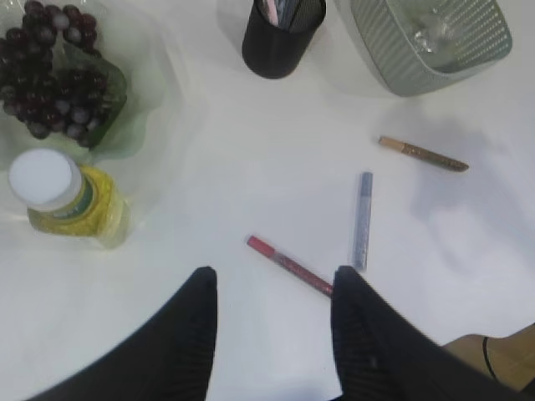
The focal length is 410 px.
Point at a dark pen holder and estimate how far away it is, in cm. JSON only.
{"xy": [272, 49], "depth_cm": 48.9}
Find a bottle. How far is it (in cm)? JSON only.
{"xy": [71, 200], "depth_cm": 28.2}
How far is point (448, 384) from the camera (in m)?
0.07
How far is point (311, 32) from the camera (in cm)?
47.2
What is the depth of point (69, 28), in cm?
44.3
